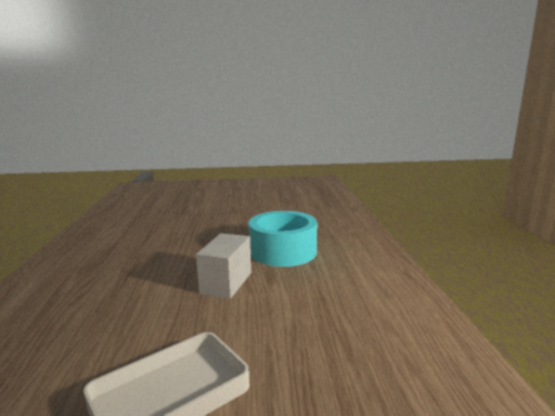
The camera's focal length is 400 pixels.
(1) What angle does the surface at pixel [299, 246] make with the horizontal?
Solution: roughly 90 degrees
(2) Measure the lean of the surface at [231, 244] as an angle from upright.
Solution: roughly 89 degrees
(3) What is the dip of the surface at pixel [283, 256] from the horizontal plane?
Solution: roughly 90 degrees
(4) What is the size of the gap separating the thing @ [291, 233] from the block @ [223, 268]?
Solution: roughly 0.030 metres
